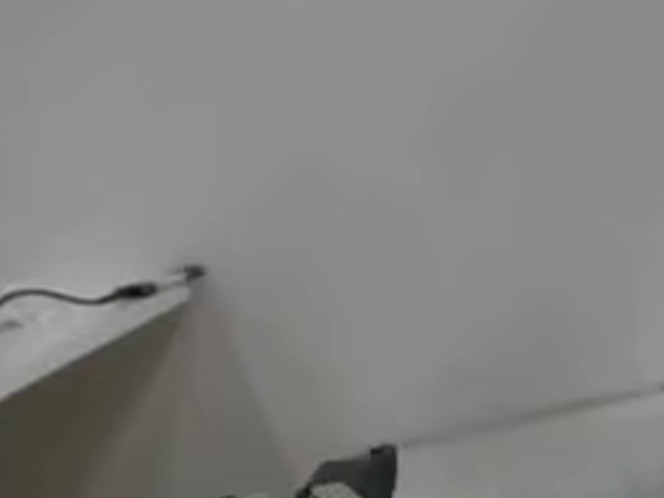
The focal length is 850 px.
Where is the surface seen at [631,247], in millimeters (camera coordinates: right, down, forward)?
(272, -2, 744)

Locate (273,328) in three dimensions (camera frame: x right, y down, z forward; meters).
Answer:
(-0.052, 0.077, 0.857)

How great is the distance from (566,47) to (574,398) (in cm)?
32.5

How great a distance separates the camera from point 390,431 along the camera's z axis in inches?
33.12

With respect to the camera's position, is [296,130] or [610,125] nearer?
[610,125]

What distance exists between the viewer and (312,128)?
811 millimetres

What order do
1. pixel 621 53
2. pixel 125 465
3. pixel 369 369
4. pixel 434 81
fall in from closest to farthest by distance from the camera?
1. pixel 621 53
2. pixel 434 81
3. pixel 369 369
4. pixel 125 465

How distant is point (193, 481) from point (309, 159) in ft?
1.154

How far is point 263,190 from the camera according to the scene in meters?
0.836

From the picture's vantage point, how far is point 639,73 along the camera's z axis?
71.5cm

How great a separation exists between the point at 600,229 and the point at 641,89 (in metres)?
0.131

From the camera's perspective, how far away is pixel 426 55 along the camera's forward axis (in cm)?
76.8

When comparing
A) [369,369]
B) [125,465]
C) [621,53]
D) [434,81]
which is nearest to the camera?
[621,53]

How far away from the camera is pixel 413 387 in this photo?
0.827 meters

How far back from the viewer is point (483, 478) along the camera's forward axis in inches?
27.75

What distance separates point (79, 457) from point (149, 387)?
0.367ft

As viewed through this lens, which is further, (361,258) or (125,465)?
(125,465)

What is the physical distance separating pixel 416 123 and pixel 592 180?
169mm

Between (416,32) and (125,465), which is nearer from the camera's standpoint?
(416,32)

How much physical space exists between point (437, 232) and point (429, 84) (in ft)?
0.443

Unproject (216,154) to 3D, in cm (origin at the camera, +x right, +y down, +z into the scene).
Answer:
(-10.2, -8.8, 84.3)

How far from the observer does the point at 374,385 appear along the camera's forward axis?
2.749 ft

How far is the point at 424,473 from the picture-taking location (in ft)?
2.492
